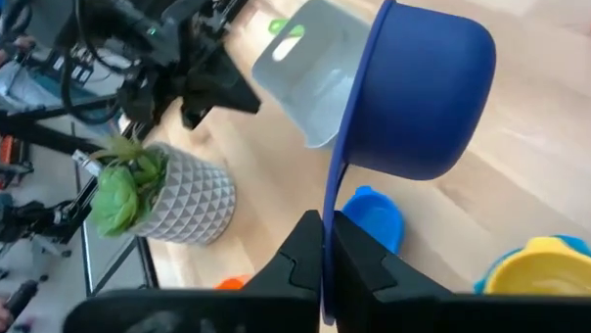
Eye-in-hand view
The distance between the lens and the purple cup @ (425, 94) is 9.1 centimeters.
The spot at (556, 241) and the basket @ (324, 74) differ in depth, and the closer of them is the spot at (556, 241).
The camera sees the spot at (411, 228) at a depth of 32.7 centimeters.
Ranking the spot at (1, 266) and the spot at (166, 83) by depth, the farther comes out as the spot at (1, 266).
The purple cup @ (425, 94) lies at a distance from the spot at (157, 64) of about 30.6 centimeters.
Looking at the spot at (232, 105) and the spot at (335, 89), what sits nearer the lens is the spot at (232, 105).
